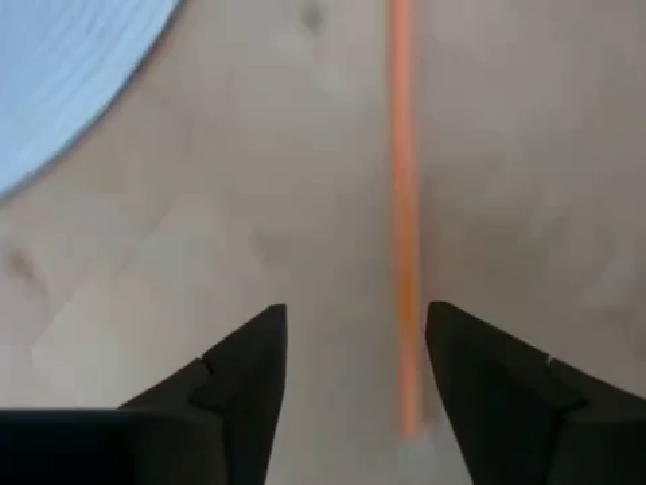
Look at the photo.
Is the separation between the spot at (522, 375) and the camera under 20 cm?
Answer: Yes.
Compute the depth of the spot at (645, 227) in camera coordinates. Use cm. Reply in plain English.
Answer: From the viewpoint of this photo, the spot at (645, 227) is 10.6 cm away.
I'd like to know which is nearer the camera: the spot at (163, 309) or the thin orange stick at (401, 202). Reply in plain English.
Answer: Between the spot at (163, 309) and the thin orange stick at (401, 202), the one more in the foreground is the thin orange stick at (401, 202).
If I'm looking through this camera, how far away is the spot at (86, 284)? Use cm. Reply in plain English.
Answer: The distance from the camera to the spot at (86, 284) is 15.0 cm.
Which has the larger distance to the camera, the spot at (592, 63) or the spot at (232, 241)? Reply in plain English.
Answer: Of the spot at (592, 63) and the spot at (232, 241), the one with the larger depth is the spot at (232, 241).
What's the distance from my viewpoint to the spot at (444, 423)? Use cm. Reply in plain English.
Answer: The spot at (444, 423) is at a depth of 12.5 cm.
